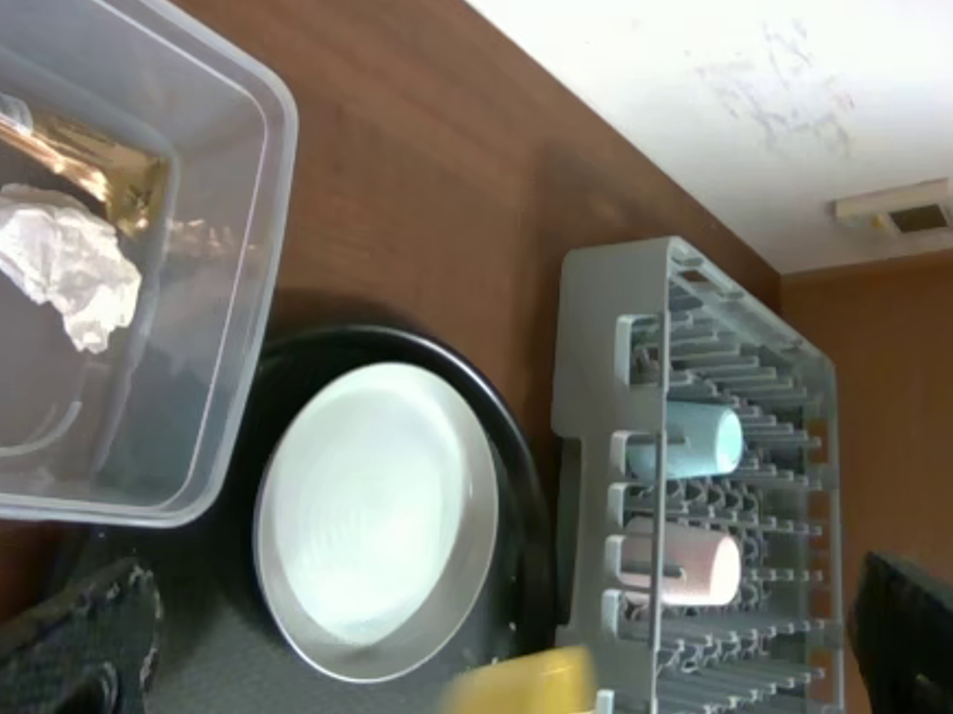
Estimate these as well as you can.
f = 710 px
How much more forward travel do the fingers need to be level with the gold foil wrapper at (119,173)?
about 9.6 inches

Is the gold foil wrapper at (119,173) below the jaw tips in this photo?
no

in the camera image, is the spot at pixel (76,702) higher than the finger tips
no

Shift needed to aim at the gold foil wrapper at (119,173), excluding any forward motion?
left by 6.9 inches; up by 0.1 inches

